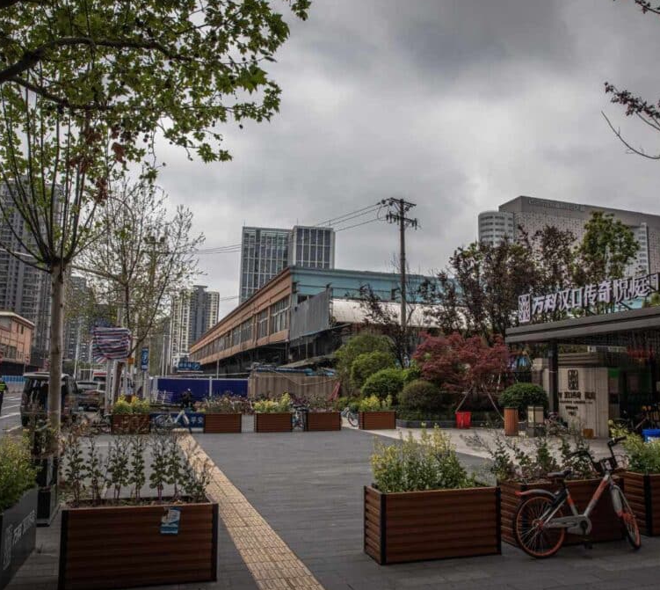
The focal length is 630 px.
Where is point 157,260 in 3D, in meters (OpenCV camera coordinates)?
(-6.45, -1.28, 23.63)

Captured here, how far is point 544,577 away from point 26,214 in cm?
777

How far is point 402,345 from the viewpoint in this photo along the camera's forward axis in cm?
3188

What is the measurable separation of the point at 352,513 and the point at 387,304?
95.5 ft

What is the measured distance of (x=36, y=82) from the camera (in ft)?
26.7

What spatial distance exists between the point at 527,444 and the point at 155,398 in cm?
2913

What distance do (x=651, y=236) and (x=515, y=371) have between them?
3798cm

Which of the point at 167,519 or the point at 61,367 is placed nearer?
the point at 167,519

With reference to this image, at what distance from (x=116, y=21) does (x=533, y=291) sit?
2535 cm

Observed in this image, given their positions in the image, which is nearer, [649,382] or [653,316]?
[653,316]

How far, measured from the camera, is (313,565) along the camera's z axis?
19.2 ft

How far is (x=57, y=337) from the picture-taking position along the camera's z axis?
27.8 ft

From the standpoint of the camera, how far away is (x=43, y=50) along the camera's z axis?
6.02 m

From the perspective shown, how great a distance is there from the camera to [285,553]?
247 inches

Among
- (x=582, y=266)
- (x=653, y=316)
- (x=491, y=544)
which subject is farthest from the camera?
(x=582, y=266)

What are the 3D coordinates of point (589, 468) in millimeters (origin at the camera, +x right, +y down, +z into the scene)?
(2841, 1897, 6894)

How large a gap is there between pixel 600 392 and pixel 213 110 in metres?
16.0

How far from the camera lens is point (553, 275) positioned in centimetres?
2995

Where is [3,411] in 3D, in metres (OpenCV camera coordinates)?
(-17.17, 6.16, 33.25)

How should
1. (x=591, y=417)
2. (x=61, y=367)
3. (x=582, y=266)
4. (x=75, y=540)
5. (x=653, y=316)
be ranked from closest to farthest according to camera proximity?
1. (x=75, y=540)
2. (x=61, y=367)
3. (x=653, y=316)
4. (x=591, y=417)
5. (x=582, y=266)

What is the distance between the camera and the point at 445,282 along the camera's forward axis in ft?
105

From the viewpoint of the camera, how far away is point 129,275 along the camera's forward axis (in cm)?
2096

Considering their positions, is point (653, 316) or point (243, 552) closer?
point (243, 552)
